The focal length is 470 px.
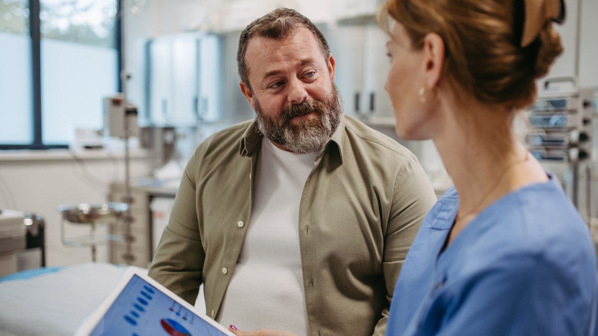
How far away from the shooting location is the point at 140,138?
15.1 ft

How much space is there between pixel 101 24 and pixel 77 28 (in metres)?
0.26

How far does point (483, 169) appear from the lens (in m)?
0.69

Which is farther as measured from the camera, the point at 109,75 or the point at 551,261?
the point at 109,75

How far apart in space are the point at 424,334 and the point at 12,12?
4012mm

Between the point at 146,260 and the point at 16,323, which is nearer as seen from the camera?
the point at 16,323

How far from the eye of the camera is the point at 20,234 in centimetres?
234

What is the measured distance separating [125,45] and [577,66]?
374cm

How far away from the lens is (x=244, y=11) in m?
3.78

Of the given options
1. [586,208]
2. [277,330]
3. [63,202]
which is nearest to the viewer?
[277,330]

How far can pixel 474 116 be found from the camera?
68 centimetres

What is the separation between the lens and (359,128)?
139cm

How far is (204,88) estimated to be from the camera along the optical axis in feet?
13.1

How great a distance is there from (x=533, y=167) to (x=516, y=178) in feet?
0.15

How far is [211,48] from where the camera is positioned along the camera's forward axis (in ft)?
12.9

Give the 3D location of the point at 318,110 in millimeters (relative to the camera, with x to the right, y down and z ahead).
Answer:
(54, -160, 1315)

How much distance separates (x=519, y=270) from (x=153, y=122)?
13.6 feet

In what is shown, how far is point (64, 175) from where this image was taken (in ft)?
12.1

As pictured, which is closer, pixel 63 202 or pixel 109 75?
pixel 63 202

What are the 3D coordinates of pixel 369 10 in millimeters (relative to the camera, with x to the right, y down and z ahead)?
(489, -1099, 3279)

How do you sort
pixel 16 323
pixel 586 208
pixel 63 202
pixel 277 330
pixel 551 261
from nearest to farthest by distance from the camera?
pixel 551 261
pixel 277 330
pixel 16 323
pixel 586 208
pixel 63 202

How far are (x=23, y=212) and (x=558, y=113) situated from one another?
3039mm

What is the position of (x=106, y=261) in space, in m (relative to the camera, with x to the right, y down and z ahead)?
(-1.67, 0.81, 4.07)
